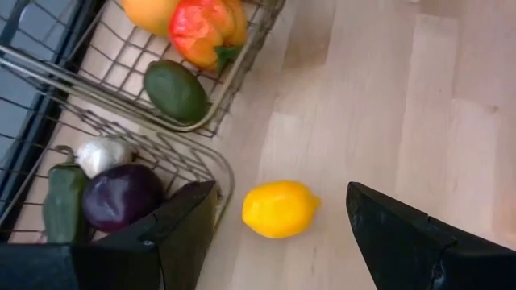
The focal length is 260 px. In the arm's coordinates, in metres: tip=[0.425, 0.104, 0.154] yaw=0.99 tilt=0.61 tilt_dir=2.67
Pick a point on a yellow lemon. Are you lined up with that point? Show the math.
Yellow lemon: at (280, 201)
Going straight down, the gripper lands at: (284, 204)
Offset right in the picture ≈ -0.004 m
Offset up in the picture ≈ 0.002 m
Picture right, in the arm's axes = (cos(yaw), sin(yaw)) = (cos(0.99), sin(0.99)) = (0.549, 0.836)
Picture up, in the arm's axes = (-sin(yaw), cos(yaw)) = (-0.836, 0.549)
Move = offset right · picture right + offset up · picture up = -0.004 · (0.549, 0.836) + 0.002 · (-0.836, 0.549) = (-0.004, -0.002) m
Goal = tip + move = (0.425, 0.104) + (-0.004, -0.002) = (0.421, 0.102) m
Length of the move = √((-0.004)² + (-0.002)²) = 0.004 m
Lined up (within 0.02 m)? 0.004 < 0.02, so yes
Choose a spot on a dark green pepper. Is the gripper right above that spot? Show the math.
Dark green pepper: at (63, 216)
Going straight down, the gripper lands at: (284, 204)
Offset right in the picture ≈ -0.206 m
Offset up in the picture ≈ -0.008 m
Picture right, in the arm's axes = (cos(yaw), sin(yaw)) = (cos(0.99), sin(0.99)) = (0.549, 0.836)
Picture up, in the arm's axes = (-sin(yaw), cos(yaw)) = (-0.836, 0.549)
Move = offset right · picture right + offset up · picture up = -0.206 · (0.549, 0.836) + (-0.008) · (-0.836, 0.549) = (-0.106, -0.177) m
Goal = tip + move = (0.425, 0.104) + (-0.106, -0.177) = (0.319, -0.073) m
Length of the move = √((-0.106)² + (-0.177)²) = 0.206 m
Lined up (within 0.02 m)? 0.206 ≥ 0.02, so no
